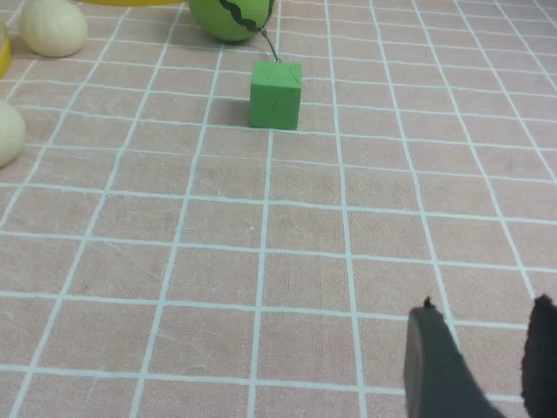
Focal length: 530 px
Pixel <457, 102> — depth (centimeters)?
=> approximately 42.8 centimeters
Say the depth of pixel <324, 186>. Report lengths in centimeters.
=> approximately 33.8 centimeters
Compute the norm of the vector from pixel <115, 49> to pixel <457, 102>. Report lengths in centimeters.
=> approximately 28.9 centimeters
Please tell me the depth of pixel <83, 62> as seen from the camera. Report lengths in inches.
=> approximately 17.0 inches
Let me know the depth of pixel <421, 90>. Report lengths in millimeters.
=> approximately 437 millimeters
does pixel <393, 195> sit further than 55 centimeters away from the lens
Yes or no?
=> no
